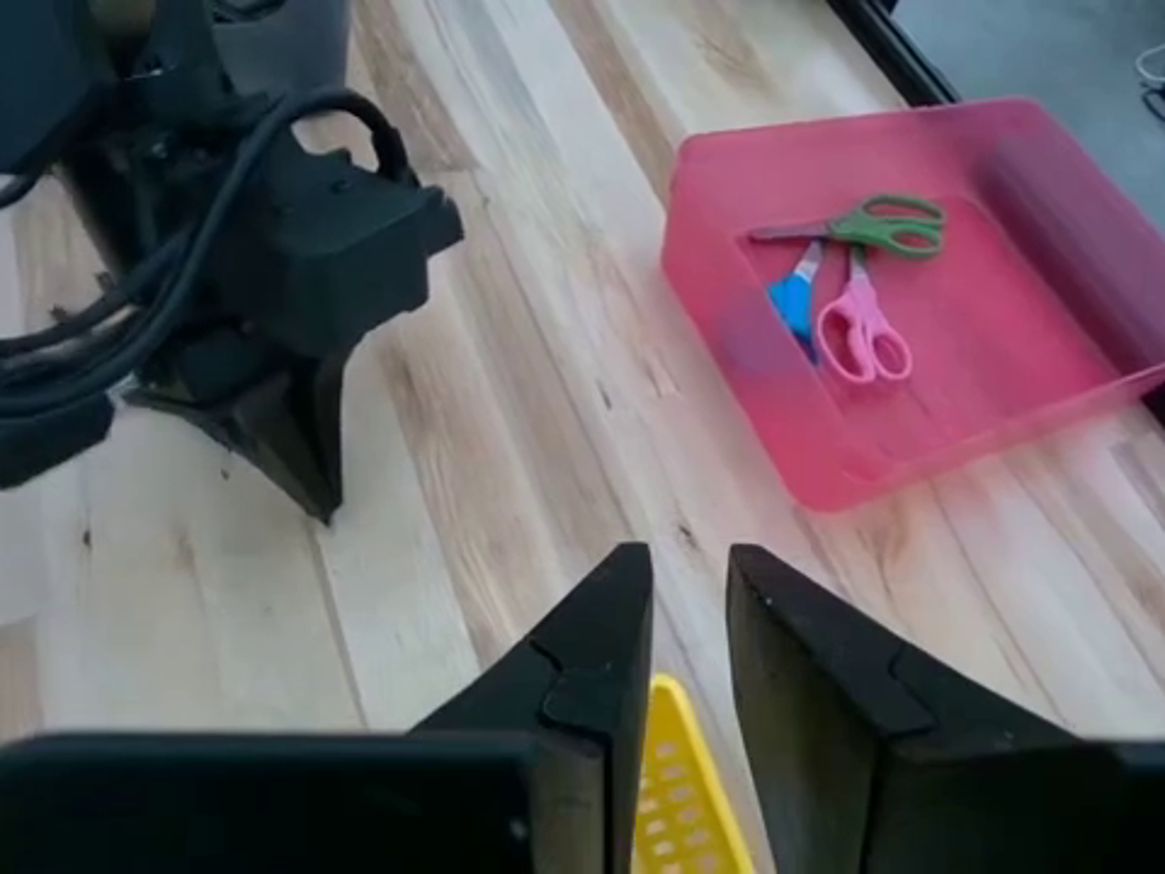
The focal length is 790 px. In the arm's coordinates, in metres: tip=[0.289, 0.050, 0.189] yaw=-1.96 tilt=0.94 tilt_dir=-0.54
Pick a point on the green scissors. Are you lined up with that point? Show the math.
Green scissors: at (894, 222)
Going straight down, the gripper lands at: (529, 799)
Gap right in the picture: about 0.196 m
Gap up in the picture: about 0.318 m
Picture right, in the arm's axes = (cos(yaw), sin(yaw)) = (cos(-1.96), sin(-1.96)) = (-0.379, -0.925)
Picture up, in the arm's axes = (-sin(yaw), cos(yaw)) = (0.925, -0.379)
Move = gap right * picture right + gap up * picture up = 0.196 * (-0.379, -0.925) + 0.318 * (0.925, -0.379) = (0.220, -0.302) m
New position = tip + move = (0.289, 0.050) + (0.220, -0.302) = (0.509, -0.252) m
Distance to move = sqrt(0.220^2 + (-0.302)^2) = 0.374 m
Lined up (within 0.02 m)? 0.374 >= 0.02, so no
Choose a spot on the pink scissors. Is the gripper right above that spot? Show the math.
Pink scissors: at (862, 343)
Going straight down, the gripper lands at: (529, 799)
Gap right in the picture: about 0.159 m
Gap up in the picture: about 0.221 m
Picture right, in the arm's axes = (cos(yaw), sin(yaw)) = (cos(-1.96), sin(-1.96)) = (-0.379, -0.925)
Picture up, in the arm's axes = (-sin(yaw), cos(yaw)) = (0.925, -0.379)
Move = gap right * picture right + gap up * picture up = 0.159 * (-0.379, -0.925) + 0.221 * (0.925, -0.379) = (0.144, -0.231) m
New position = tip + move = (0.289, 0.050) + (0.144, -0.231) = (0.433, -0.181) m
Distance to move = sqrt(0.144^2 + (-0.231)^2) = 0.272 m
Lined up (within 0.02 m)? 0.272 >= 0.02, so no
